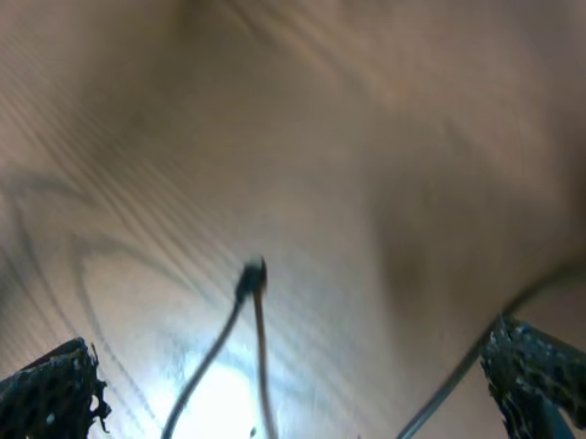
Question: Next, the distance between the surface at (338, 87) and the surface at (421, 116). (in meters) Leave out the unit.
Answer: 0.062

Question: Next, the distance between the surface at (321, 344) and the surface at (336, 328). (in meters) Leave out the unit.
Answer: 0.013

Question: Next, the distance between the surface at (272, 42) and the surface at (43, 216). (in meters) Leave out the unit.
Answer: 0.228

